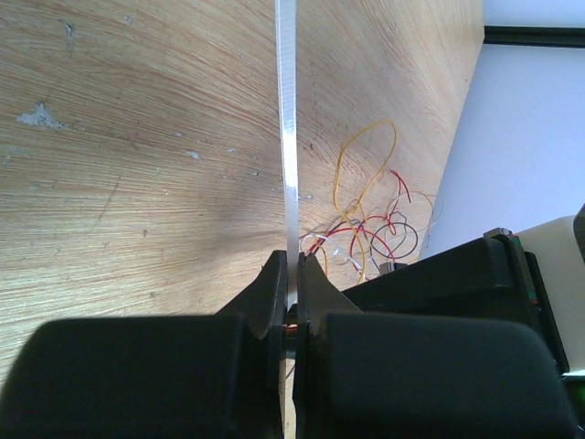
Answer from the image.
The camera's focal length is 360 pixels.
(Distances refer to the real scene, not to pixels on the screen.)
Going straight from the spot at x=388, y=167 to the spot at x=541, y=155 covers 54.7cm.
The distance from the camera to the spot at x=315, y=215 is 30.7cm.
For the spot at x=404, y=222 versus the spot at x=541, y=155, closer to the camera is the spot at x=404, y=222.
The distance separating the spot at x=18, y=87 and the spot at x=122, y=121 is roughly 3.5cm.
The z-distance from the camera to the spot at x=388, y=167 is 44.0cm.
